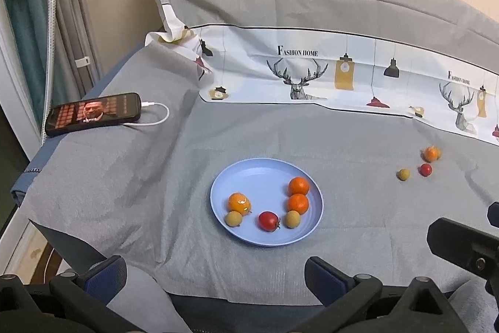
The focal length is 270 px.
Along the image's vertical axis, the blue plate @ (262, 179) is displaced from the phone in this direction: down.
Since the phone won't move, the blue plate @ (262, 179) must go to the left in the image to meet it.
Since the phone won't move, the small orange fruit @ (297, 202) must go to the left in the image to meet it.
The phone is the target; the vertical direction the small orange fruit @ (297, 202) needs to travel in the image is up.
